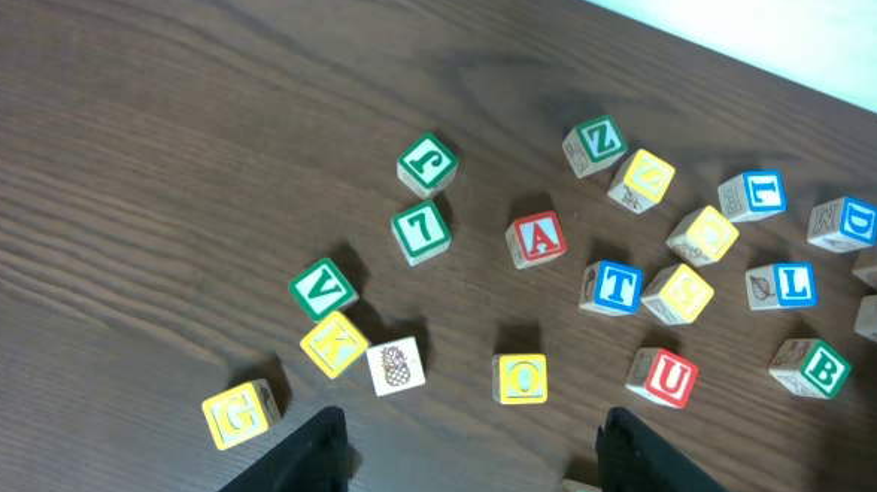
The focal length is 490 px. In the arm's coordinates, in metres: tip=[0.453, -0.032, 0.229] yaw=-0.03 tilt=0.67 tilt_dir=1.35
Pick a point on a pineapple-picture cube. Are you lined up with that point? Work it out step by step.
Pineapple-picture cube: at (393, 358)
Going straight down, the gripper lands at: (418, 385)
Offset right in the picture ≈ -0.015 m
Offset up in the picture ≈ 0.016 m
Picture right, in the arm's axes = (cos(yaw), sin(yaw)) = (cos(-0.03), sin(-0.03)) = (1.000, -0.030)
Picture up, in the arm's axes = (-sin(yaw), cos(yaw)) = (0.030, 1.000)
Move = offset right × picture right + offset up × picture up = -0.015 × (1.000, -0.030) + 0.016 × (0.030, 1.000) = (-0.015, 0.016) m
Goal = tip + move = (0.453, -0.032) + (-0.015, 0.016) = (0.438, -0.016) m
Length of the move = √((-0.015)² + 0.016²) = 0.022 m
Lined up (within 0.02 m)? 0.022 ≥ 0.02, so no
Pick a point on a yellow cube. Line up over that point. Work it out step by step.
Yellow cube: at (336, 343)
Going straight down, the gripper lands at: (418, 385)
Offset right in the picture ≈ -0.050 m
Offset up in the picture ≈ 0.024 m
Picture right, in the arm's axes = (cos(yaw), sin(yaw)) = (cos(-0.03), sin(-0.03)) = (1.000, -0.030)
Picture up, in the arm's axes = (-sin(yaw), cos(yaw)) = (0.030, 1.000)
Move = offset right × picture right + offset up × picture up = -0.050 × (1.000, -0.030) + 0.024 × (0.030, 1.000) = (-0.049, 0.026) m
Goal = tip + move = (0.453, -0.032) + (-0.049, 0.026) = (0.404, -0.006) m
Length of the move = √((-0.049)² + 0.026²) = 0.055 m
Lined up before moving (within 0.02 m)? 0.055 ≥ 0.02, so no
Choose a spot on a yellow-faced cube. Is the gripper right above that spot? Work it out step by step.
Yellow-faced cube: at (703, 236)
Going straight down, the gripper lands at: (418, 385)
Offset right in the picture ≈ 0.192 m
Offset up in the picture ≈ 0.101 m
Picture right, in the arm's axes = (cos(yaw), sin(yaw)) = (cos(-0.03), sin(-0.03)) = (1.000, -0.030)
Picture up, in the arm's axes = (-sin(yaw), cos(yaw)) = (0.030, 1.000)
Move = offset right × picture right + offset up × picture up = 0.192 × (1.000, -0.030) + 0.101 × (0.030, 1.000) = (0.195, 0.095) m
Goal = tip + move = (0.453, -0.032) + (0.195, 0.095) = (0.648, 0.063) m
Length of the move = √(0.195² + 0.095²) = 0.217 m
Lined up (within 0.02 m)? 0.217 ≥ 0.02, so no
